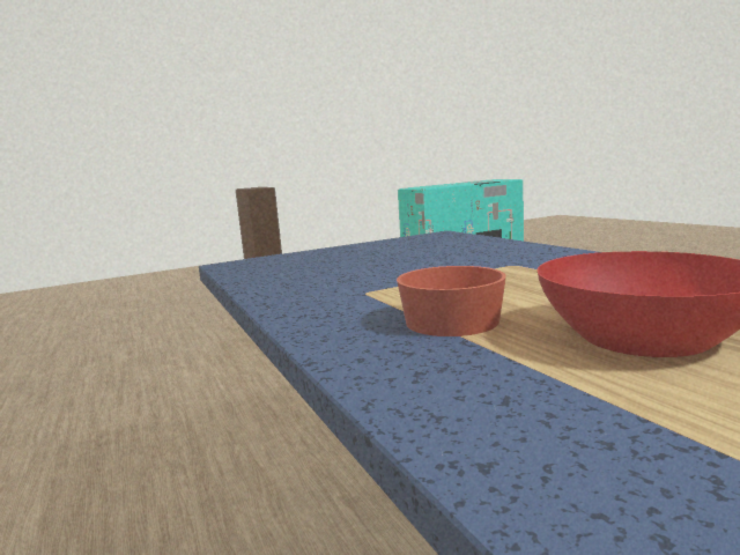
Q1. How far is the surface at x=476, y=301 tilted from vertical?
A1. 8 deg

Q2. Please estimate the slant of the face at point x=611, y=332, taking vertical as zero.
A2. 38 deg

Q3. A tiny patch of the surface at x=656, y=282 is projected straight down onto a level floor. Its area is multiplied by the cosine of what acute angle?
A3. 56 deg

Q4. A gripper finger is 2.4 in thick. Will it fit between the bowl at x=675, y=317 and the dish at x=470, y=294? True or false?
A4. False

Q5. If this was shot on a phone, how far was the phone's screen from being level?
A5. 78 deg

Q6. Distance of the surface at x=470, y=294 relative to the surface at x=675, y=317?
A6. 6.1 in

